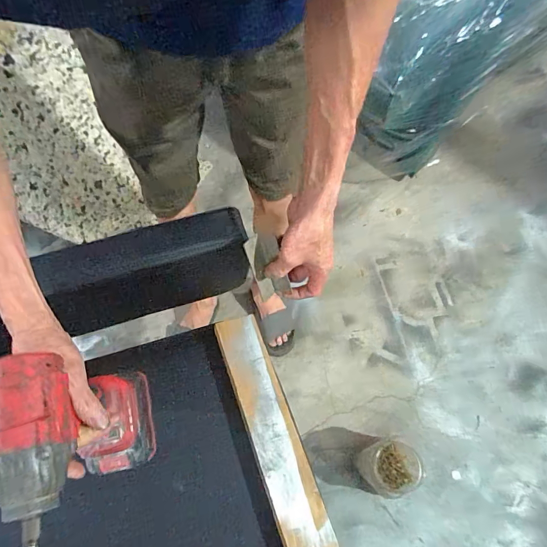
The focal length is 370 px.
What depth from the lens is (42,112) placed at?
117.1 cm

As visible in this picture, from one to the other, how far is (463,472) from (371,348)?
15.74 inches

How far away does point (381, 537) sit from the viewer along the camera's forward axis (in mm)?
908

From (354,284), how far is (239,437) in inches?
30.26

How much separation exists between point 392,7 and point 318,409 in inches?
37.43

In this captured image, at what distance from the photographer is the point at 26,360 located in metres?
0.287

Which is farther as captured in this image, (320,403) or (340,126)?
(320,403)

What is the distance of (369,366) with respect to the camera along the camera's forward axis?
3.697ft

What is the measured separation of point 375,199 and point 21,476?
4.544 ft

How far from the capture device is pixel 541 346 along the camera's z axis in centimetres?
115.9

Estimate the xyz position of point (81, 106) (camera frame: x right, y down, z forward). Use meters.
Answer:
(-0.642, -0.551, 1.264)

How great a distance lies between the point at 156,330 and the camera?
1.191m

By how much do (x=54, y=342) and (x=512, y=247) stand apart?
141.2cm

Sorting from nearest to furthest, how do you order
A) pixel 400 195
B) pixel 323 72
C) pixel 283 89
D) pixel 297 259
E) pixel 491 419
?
pixel 323 72 < pixel 297 259 < pixel 283 89 < pixel 491 419 < pixel 400 195

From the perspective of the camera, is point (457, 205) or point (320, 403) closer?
point (320, 403)

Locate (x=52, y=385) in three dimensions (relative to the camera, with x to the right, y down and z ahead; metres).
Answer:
(-0.183, 0.093, 0.294)

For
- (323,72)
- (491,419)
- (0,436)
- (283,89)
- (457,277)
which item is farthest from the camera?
(457,277)

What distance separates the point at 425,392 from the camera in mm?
1087

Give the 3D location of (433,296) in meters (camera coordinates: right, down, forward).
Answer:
(0.521, 0.079, 1.241)

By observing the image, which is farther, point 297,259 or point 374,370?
point 374,370

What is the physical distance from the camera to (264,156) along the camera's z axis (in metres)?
0.704

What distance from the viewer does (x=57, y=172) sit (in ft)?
3.979

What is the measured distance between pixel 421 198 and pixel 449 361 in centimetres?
64.9
